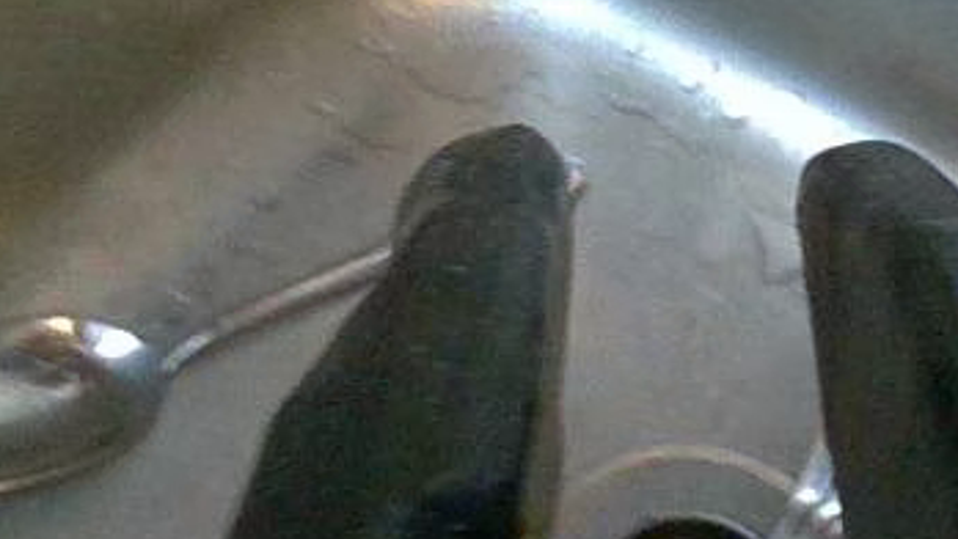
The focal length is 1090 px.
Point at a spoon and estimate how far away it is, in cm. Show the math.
Position in the image: (31, 391)
Edges: (100, 320), (126, 450)
Size in pixels = sqrt((126 - 100)^2 + (450 - 320)^2) = 133 px
Actual size ≈ 3.3 cm
Depth = focal length * actual size / size in pixels = 1090 * 3.3 / 133 = 27.0 cm
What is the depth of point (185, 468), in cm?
26.6
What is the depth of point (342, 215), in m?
0.308
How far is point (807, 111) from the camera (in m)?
0.316
